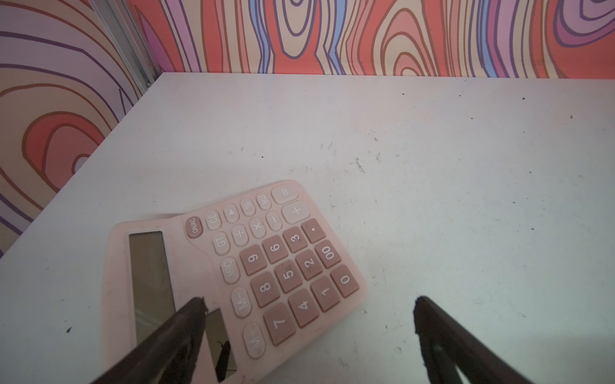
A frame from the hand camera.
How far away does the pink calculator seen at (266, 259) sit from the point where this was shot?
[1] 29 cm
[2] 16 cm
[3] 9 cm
[2]
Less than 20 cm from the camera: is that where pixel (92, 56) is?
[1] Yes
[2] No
[2]
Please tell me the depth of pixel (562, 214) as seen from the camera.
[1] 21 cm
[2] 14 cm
[1]
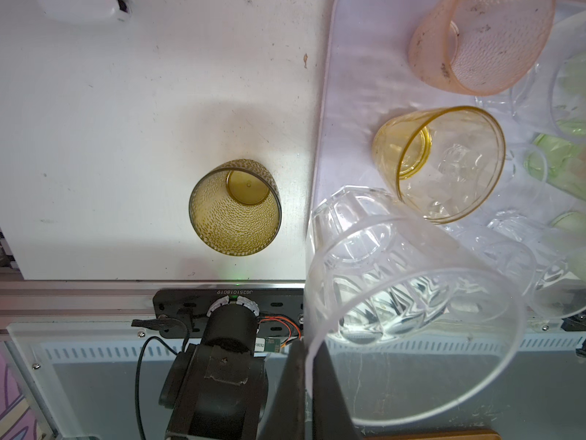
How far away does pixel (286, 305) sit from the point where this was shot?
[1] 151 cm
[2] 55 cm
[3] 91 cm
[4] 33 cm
[4]
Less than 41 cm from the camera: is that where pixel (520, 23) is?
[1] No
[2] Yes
[2]
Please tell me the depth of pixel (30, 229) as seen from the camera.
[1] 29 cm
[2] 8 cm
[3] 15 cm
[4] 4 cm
[1]
